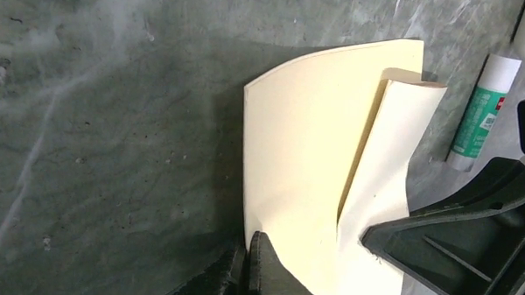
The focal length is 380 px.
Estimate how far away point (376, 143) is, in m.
0.185
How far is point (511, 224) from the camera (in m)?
0.225
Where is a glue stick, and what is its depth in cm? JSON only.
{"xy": [500, 67], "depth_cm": 24.4}
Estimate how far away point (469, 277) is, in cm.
23.1
